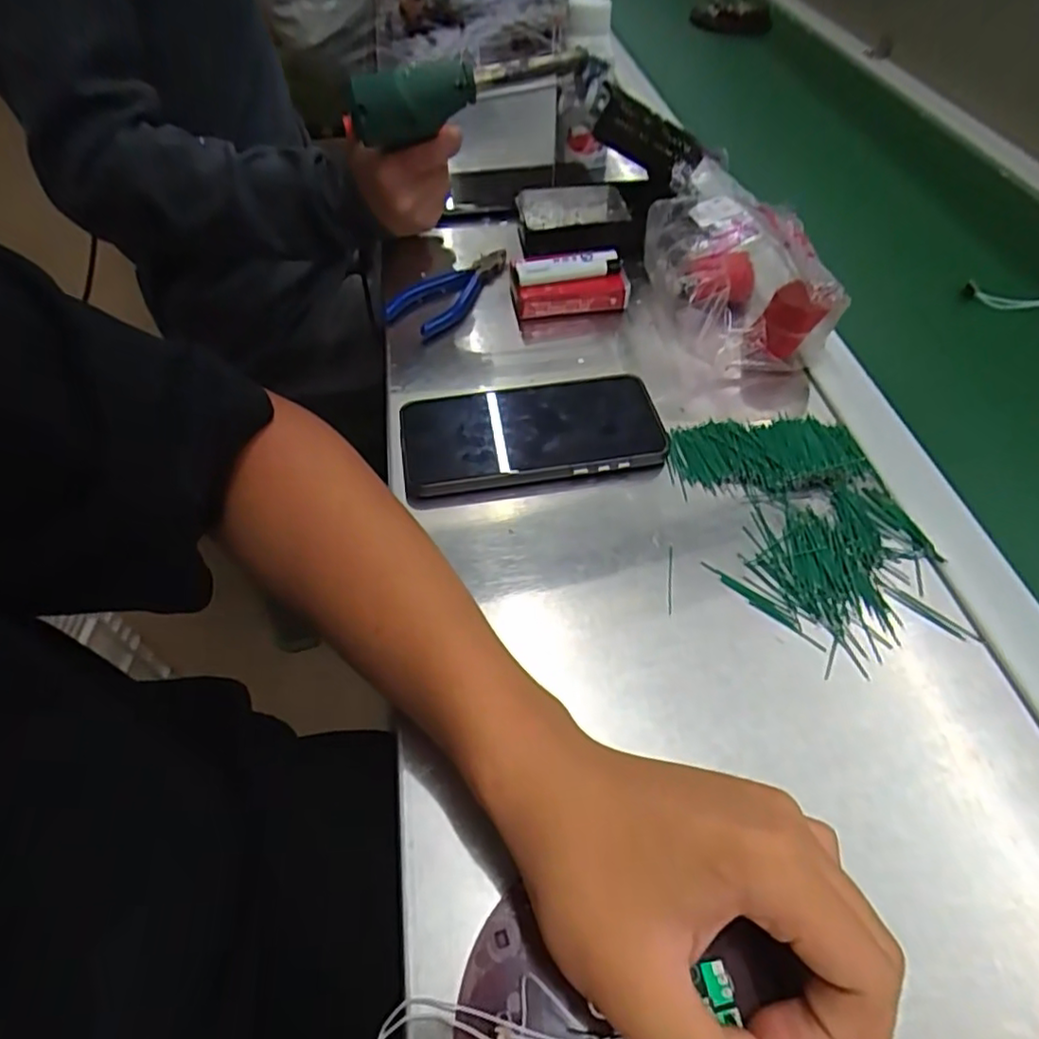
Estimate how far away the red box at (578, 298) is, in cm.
50.6
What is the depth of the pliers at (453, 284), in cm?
52.8
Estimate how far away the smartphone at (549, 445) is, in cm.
41.3
